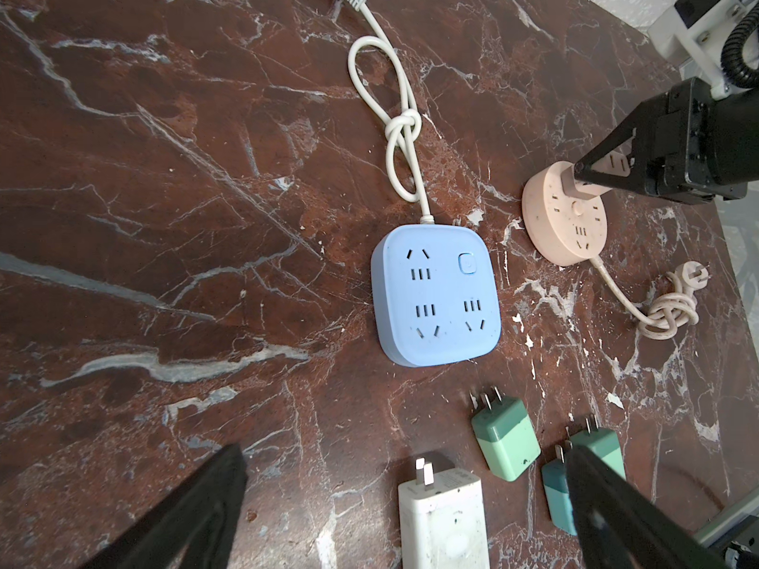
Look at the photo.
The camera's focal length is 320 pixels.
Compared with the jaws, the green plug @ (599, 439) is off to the right.
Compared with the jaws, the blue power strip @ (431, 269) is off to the right.
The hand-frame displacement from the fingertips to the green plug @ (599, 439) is 17.6 cm to the right, 16.2 cm down and 13.7 cm forward.
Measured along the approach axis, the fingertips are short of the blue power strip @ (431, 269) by 15.5 cm.
